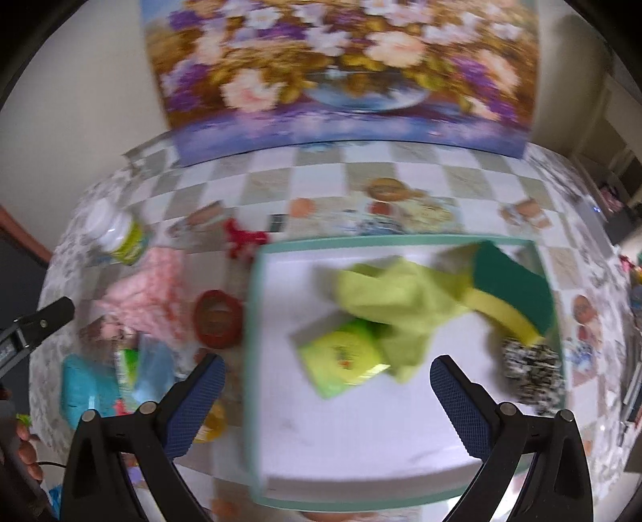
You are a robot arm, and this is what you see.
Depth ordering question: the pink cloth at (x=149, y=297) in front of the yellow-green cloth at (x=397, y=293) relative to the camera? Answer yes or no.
no

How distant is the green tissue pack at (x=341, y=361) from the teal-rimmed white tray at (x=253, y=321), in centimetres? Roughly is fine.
approx. 8 centimetres

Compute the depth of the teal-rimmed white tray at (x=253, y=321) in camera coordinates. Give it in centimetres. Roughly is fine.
approx. 20 centimetres

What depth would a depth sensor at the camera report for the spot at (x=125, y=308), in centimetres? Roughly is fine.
approx. 21 centimetres

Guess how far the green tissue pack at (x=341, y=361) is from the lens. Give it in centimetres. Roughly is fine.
approx. 18 centimetres

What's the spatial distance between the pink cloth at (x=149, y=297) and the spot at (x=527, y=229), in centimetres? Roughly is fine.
approx. 46 centimetres

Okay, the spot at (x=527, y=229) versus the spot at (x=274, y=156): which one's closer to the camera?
the spot at (x=527, y=229)

